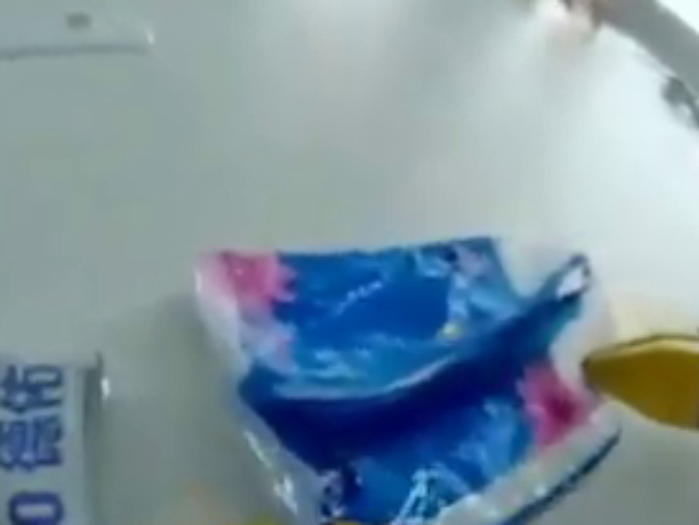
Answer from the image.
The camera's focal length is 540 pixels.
**Question:** depth check: the spot at (x=485, y=457) beyond the spot at (x=57, y=390)?
**Answer:** Yes

**Question:** How much distance separates the camera from the spot at (x=6, y=485)?
**Answer:** Roughly 0.088 m

**Question:** how much further is the spot at (x=492, y=113) than the spot at (x=641, y=482) from the cam
**Answer:** Roughly 0.188 m

**Question:** Where along the depth axis is the spot at (x=16, y=201), counting from the camera?
**Answer:** Roughly 0.164 m

**Question:** What's the depth of the spot at (x=55, y=211) in this frame?
**Answer:** Roughly 0.168 m

**Question:** How much is the distance from the spot at (x=6, y=485) to the spot at (x=57, y=390)?
**Answer:** Roughly 0.026 m

